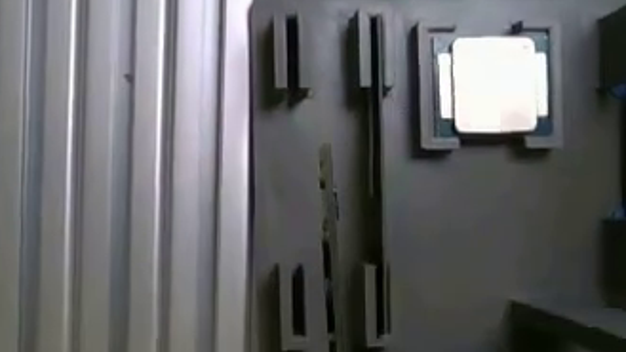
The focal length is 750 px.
Prompt: width of the square silver processor chip at 501,73? [inches] Digits only.
Response: 1.9

